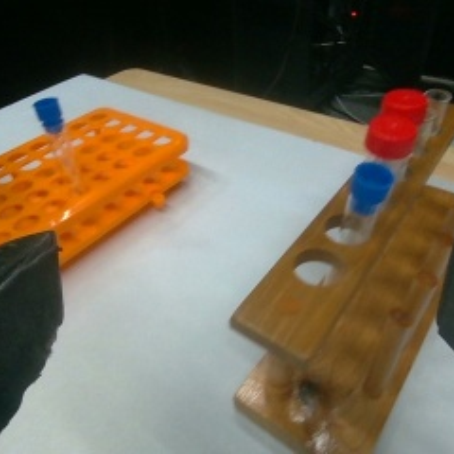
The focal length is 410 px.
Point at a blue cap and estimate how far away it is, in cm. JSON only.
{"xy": [373, 176], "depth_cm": 17.0}
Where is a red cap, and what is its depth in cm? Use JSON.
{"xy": [390, 139], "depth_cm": 17.6}
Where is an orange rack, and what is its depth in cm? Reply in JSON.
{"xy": [12, 199], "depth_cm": 30.5}
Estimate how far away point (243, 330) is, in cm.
16.6
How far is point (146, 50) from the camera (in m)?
1.60
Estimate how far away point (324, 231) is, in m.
0.20
